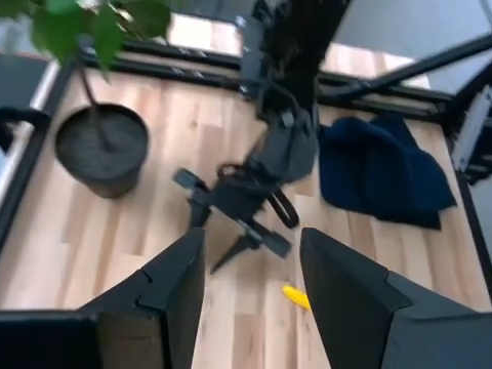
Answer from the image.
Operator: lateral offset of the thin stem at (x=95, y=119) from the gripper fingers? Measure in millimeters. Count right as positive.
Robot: -172
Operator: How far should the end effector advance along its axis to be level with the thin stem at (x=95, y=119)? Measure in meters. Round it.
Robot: 0.31
